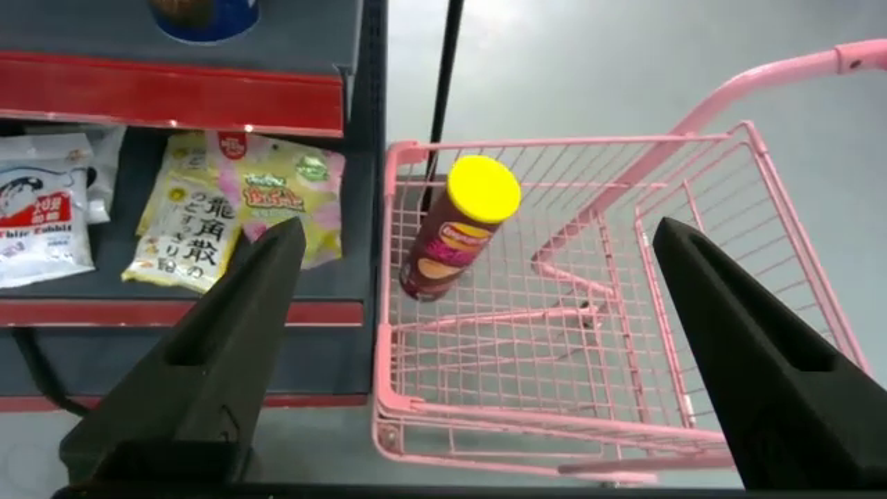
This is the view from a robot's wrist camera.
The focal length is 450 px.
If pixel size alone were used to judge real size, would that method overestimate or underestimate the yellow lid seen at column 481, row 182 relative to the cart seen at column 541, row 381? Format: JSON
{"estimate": "overestimate"}
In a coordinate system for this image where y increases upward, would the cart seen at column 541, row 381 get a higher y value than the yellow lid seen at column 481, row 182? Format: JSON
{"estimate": "no"}
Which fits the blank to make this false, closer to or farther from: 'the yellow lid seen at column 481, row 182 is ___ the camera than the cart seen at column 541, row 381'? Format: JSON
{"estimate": "farther from"}
